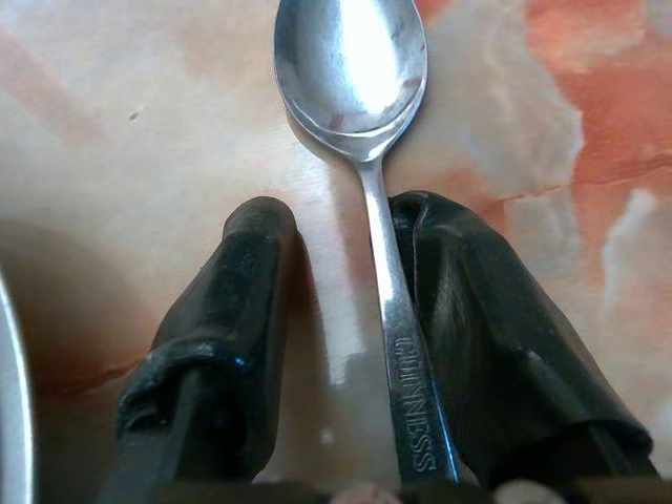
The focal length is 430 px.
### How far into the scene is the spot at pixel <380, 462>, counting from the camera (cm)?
about 8.8 cm

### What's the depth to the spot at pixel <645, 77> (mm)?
about 113 mm

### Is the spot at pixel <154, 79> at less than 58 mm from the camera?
no

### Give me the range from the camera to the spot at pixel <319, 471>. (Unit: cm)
about 8.7 cm

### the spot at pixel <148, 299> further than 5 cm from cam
yes

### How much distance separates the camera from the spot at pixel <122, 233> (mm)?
about 104 mm

